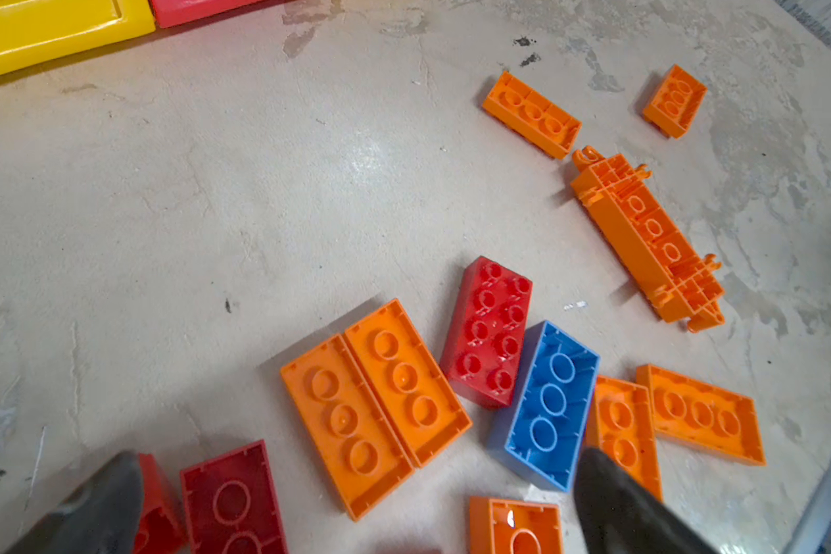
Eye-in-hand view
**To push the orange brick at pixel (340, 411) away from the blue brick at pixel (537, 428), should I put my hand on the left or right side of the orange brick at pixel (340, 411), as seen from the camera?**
Right

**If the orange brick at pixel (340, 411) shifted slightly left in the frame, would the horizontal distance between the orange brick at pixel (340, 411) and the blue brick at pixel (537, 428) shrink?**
No

